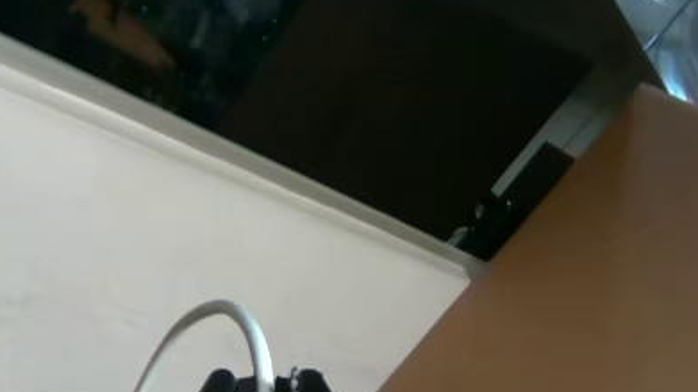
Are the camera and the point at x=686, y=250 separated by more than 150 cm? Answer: No.
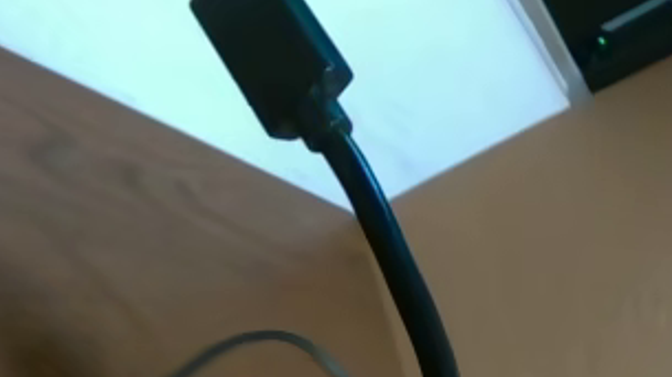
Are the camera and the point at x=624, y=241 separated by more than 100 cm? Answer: No.
